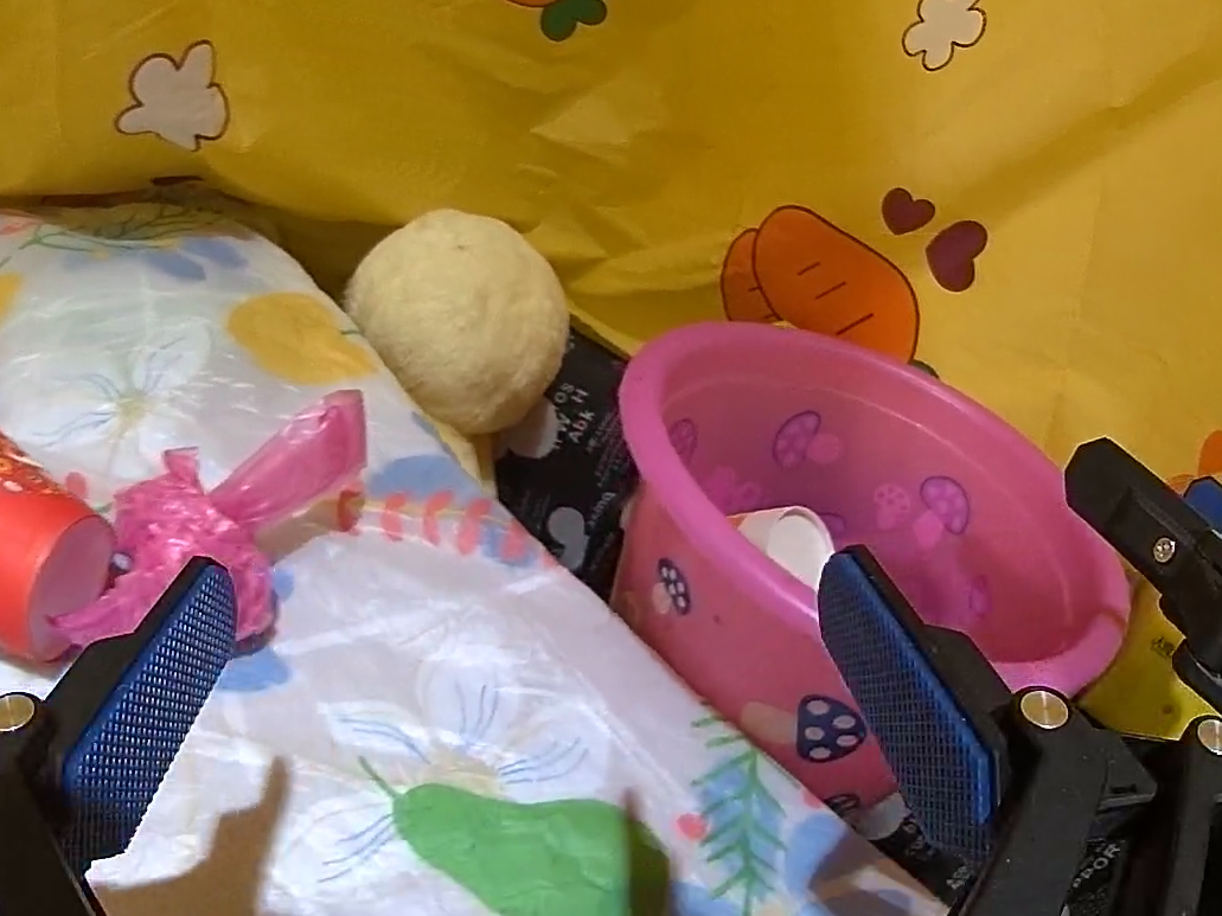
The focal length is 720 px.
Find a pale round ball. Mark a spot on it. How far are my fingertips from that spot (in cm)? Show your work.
Where the fingertips would meet: pixel (525, 551), depth ~ 13.1 cm
Pale round ball: pixel (467, 316), depth ~ 40.6 cm
Ahead = object depth - fingertip depth = 40.6 - 13.1 = 27.5 cm
Right of the fingertips ~ -3.3 cm
Down from the fingertips ~ -6.1 cm
Straight-line distance = sqrt(ahead**2 + right**2 + down**2) = sqrt(27.5**2 + (-3.3)**2 + (-6.1)**2) = 28.4 cm
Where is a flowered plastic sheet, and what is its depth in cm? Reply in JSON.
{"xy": [362, 878], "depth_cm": 15.6}
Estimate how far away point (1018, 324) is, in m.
0.397
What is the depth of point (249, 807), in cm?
16.5
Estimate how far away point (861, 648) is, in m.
0.091
